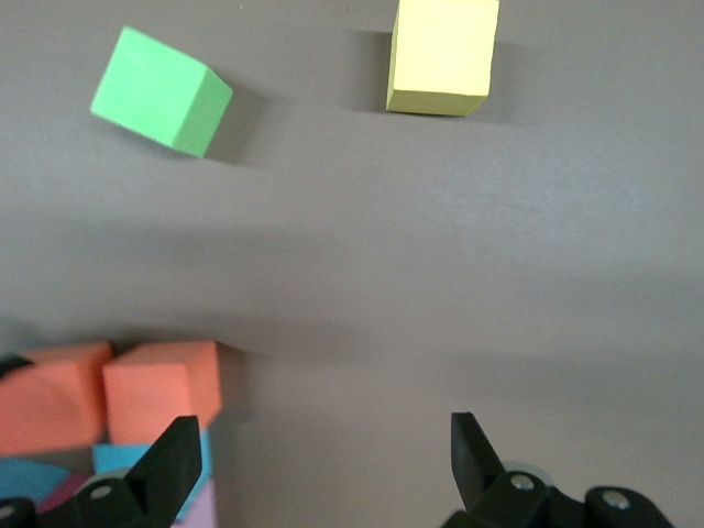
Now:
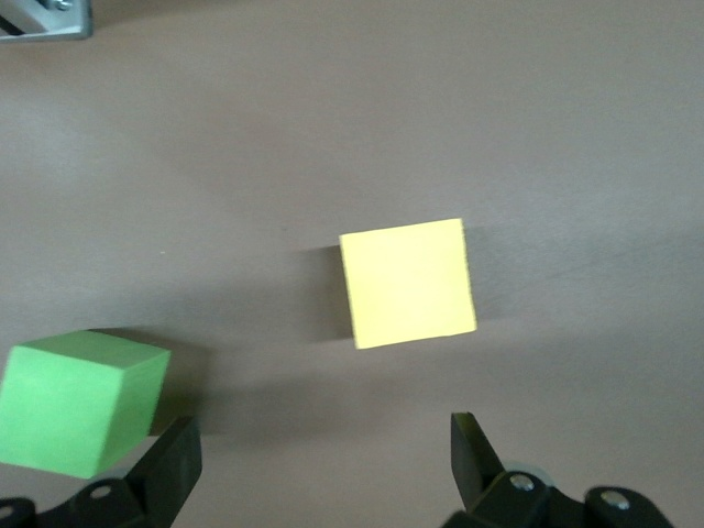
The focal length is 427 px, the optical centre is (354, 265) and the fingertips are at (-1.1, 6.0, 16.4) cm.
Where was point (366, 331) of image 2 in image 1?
[402, 76]
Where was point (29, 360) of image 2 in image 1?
[135, 41]
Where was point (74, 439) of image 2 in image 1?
[162, 111]
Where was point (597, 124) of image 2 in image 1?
out of view
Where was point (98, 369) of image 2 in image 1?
[186, 62]
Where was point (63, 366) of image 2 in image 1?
[160, 53]
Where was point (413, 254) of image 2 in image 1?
[454, 22]
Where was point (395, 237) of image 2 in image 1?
[444, 6]
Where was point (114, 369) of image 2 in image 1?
[198, 64]
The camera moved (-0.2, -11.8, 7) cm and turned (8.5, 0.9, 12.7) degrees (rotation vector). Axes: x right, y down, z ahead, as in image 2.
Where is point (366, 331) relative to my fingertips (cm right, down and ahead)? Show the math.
Match in image 1: (402, 76)
Lens distortion: small
Corrected for the turn = (402, 76) rotated by (-8.5, -0.9, -12.7) degrees = (359, 142)
Parallax in y = 142 − 331 = -189 px
Pixels from centre = 142 − 265 = -123 px
Depth = (focal length × move down − pixels from centre × move ahead) / parallax = (427 × (-11.8) − (-123) × 7) / (-189) = (-5038.6 − (-861)) / (-189) = -4177.6 / (-189) = 22.1 cm
Right of the camera = (x − centre x) × depth / focal length = (366 − 354) × 22.1 / 427 = 0.6 cm
Down from the camera = (y − centre y) × depth / focal length = (331 − 265) × 22.1 / 427 = 3.4 cm
Offset = (right, down, depth) − fingertips = (0.6, 3.4, 22.1) − (-1.1, 6.0, 16.4) = (1.7, -2.6, 5.7) cm
Between the fingers? no
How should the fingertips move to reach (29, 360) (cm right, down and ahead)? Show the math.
Match in image 1: (135, 41)
Lens distortion: small
Corrected for the turn = (135, 41) rotated by (-8.5, -0.9, -12.7) degrees = (104, 165)
Parallax in y = 165 − 360 = -195 px
Pixels from centre = 165 − 265 = -100 px
Depth = (focal length × move down − pixels from centre × move ahead) / parallax = (427 × (-11.8) − (-100) × 7) / (-195) = (-5038.6 − (-700)) / (-195) = -4338.6 / (-195) = 22.2 cm
Right of the camera ≈ -17.1 cm
Down from the camera ≈ 5.0 cm
Offset = (right, down, depth) − fingertips = (-17.1, 5.0, 22.2) − (-1.1, 6.0, 16.4) = (-16.0, -1.0, 5.8) cm
Between the fingers? no
